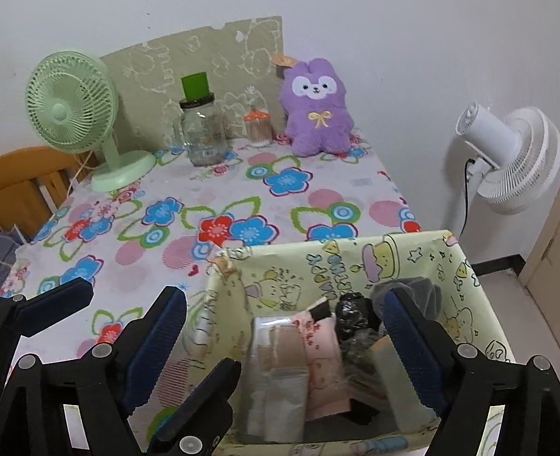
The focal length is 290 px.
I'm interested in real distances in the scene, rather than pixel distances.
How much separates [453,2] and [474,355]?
30.91 inches

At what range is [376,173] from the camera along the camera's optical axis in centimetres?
48.8

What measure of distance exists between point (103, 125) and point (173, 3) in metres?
0.319

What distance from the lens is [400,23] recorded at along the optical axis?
505 millimetres

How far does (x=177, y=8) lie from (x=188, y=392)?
0.694 meters

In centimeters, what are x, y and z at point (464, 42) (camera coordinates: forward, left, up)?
(51.2, -47.0, 46.3)

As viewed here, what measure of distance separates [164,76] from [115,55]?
0.149m

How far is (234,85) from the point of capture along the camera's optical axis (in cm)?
60.8

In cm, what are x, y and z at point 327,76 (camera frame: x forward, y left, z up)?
(54.0, -9.9, 31.4)

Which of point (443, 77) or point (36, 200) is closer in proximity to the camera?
point (443, 77)

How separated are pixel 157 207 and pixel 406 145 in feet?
2.053

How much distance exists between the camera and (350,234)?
372 mm

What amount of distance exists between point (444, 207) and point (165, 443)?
38.06 inches

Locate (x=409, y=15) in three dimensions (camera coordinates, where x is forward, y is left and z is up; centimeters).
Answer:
(48.9, -30.1, 48.8)

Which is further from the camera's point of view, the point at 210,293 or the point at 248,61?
the point at 248,61

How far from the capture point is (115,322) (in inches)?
11.54

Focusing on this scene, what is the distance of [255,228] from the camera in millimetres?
403

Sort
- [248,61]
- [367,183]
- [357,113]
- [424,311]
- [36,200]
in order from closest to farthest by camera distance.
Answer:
[424,311], [367,183], [248,61], [357,113], [36,200]

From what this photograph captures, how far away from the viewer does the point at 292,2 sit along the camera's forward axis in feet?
1.593

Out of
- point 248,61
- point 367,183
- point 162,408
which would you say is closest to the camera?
point 162,408

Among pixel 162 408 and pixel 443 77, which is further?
pixel 443 77

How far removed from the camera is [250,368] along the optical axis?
22.1 centimetres

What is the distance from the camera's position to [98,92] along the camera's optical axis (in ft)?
1.328
